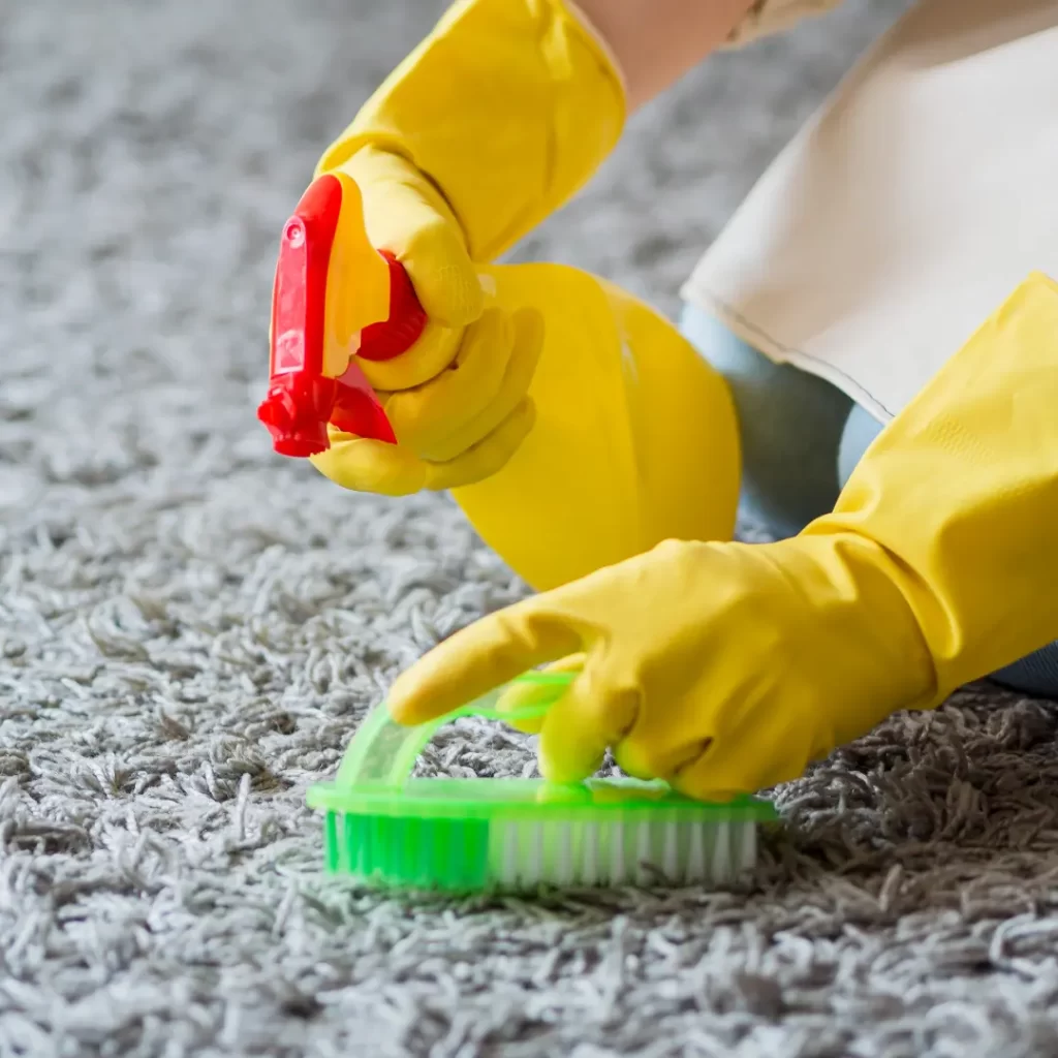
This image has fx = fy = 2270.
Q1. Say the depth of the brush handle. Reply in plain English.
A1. 73.7 cm.

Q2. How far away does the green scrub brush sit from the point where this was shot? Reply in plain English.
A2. About 70.8 cm from the camera.

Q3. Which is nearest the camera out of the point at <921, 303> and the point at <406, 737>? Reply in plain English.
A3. The point at <406, 737> is nearer the lens.

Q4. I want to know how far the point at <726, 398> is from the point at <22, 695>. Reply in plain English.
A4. 31.4 cm

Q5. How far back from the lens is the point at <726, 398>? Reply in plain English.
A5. Maybe 95.7 cm.

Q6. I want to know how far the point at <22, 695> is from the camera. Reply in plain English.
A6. Approximately 87.9 cm.

